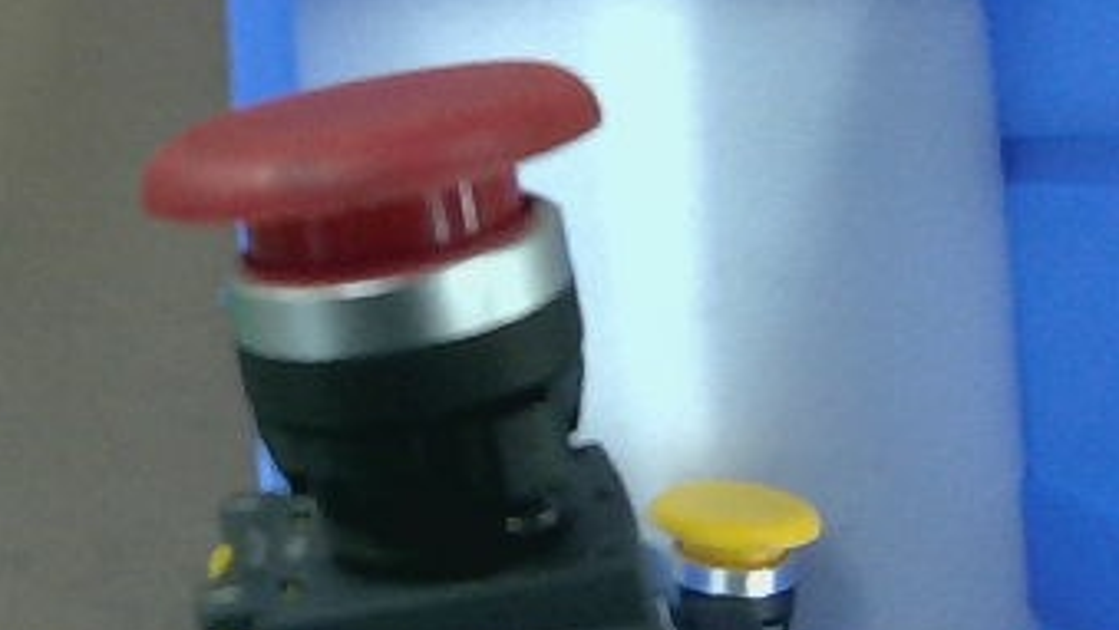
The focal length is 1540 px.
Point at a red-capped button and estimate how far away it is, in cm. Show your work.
Pixel: (384, 173)
Endpoints: (168, 217), (582, 134)
Size in the image = √((582 - 168)² + (217 - 134)²) = 422 px
Physical size ≈ 3.8 cm
Depth = focal length · physical size / size in the image = 1540 · 3.8 / 422 = 13.9 cm
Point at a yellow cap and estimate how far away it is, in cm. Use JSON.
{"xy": [731, 526], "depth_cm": 34.3}
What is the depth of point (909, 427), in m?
0.375
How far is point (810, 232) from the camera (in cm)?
37.4
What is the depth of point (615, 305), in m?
0.371
